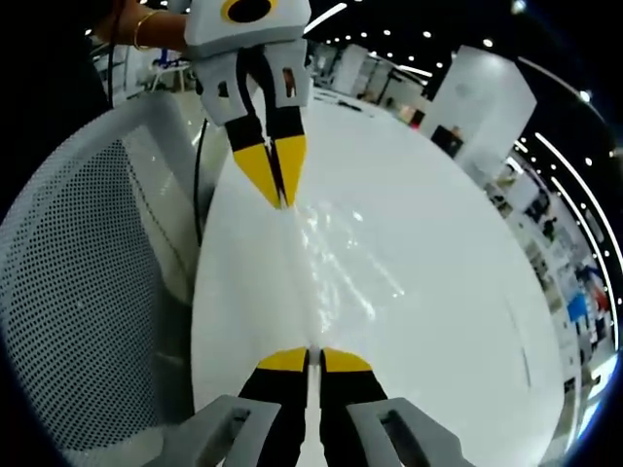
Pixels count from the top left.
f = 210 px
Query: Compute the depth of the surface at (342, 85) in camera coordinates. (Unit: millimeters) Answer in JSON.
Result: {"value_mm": 4254}
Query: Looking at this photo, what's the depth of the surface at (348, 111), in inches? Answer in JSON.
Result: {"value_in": 31.8}
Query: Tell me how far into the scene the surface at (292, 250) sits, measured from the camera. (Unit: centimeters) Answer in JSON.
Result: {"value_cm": 22.8}
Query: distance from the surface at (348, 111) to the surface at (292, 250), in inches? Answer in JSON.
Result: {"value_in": 35.1}
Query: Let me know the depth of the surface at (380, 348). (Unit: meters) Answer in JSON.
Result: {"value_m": 0.182}
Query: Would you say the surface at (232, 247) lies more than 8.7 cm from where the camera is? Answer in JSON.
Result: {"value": true}
